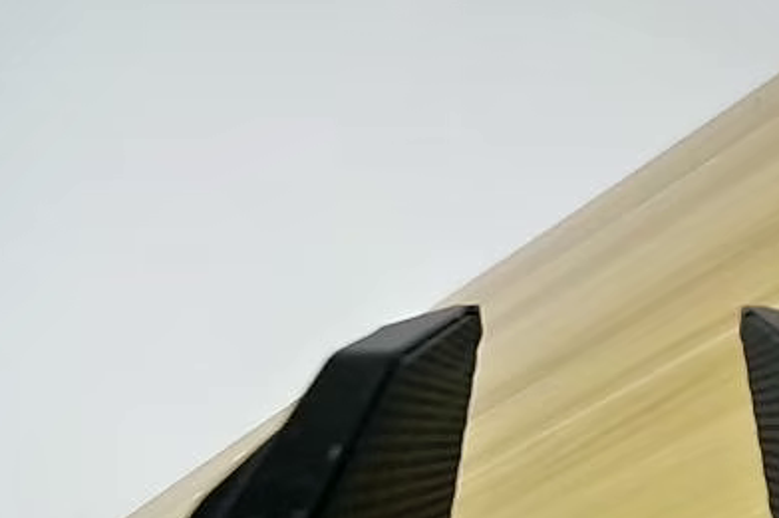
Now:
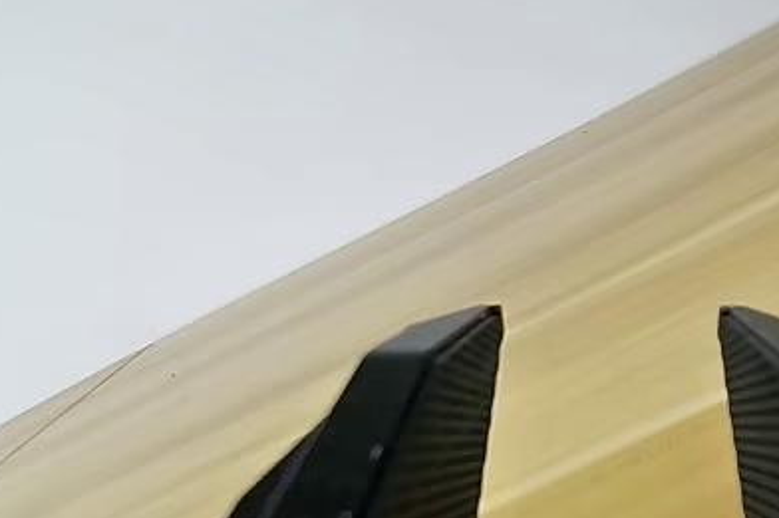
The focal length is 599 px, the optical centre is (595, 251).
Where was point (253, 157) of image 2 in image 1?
[448, 156]
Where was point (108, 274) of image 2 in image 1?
[339, 274]
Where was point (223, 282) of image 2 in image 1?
[432, 275]
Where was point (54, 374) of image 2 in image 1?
[304, 364]
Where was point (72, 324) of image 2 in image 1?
[314, 320]
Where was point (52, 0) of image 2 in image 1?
[270, 32]
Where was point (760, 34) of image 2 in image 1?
out of view
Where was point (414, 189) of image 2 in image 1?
[595, 171]
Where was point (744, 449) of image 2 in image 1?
on the gripper
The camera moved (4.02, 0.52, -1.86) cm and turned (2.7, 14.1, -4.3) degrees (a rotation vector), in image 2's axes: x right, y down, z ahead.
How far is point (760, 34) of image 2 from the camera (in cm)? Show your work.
Match in image 1: out of view, so can't triangulate
Depth ≈ 59.1 cm
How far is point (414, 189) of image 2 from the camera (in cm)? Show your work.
Match in image 1: (595, 171)
Lens distortion: small
Corrected for the turn = (595, 171) rotated by (-2.7, -14.1, 4.3) degrees = (450, 192)
Shift in x = 450 - 414 = 36 px
Pixels from centre = 450 - 595 = -145 px
Depth = (focal length · move right - pixels from centre · move ahead) / shift = (599 · 4.02 - (-145) · (-1.86)) / 36 = (2407.98 - 269.7) / 36 = 2138.28 / 36 = 59.4 cm
